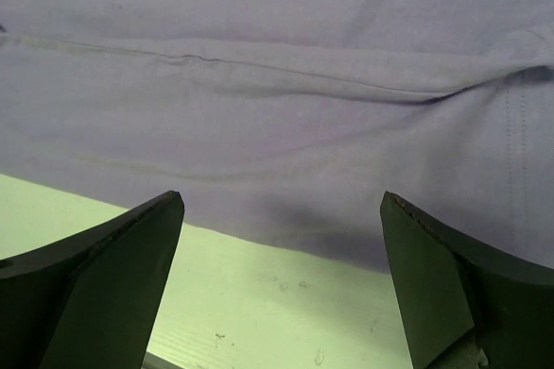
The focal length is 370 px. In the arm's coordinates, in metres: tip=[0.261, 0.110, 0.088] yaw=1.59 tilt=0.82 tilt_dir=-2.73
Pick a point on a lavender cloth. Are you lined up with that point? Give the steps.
Lavender cloth: pixel (283, 75)
Spot straight below the gripper: (337, 170)
Gap right in the image ~ -0.035 m
Gap up in the image ~ 0.056 m
Image right, in the arm's axes = (cos(yaw), sin(yaw)) = (cos(1.59), sin(1.59)) = (-0.019, 1.000)
Image up, in the arm's axes = (-sin(yaw), cos(yaw)) = (-1.000, -0.019)
Move = gap right * image right + gap up * image up = -0.035 * (-0.019, 1.000) + 0.056 * (-1.000, -0.019) = (-0.055, -0.036) m
Target = tip + move = (0.261, 0.110) + (-0.055, -0.036) = (0.206, 0.074) m
Length of the move = sqrt((-0.055)**2 + (-0.036)**2) = 0.066 m
Lined up (within 0.02 m)? 0.066 >= 0.02, so no
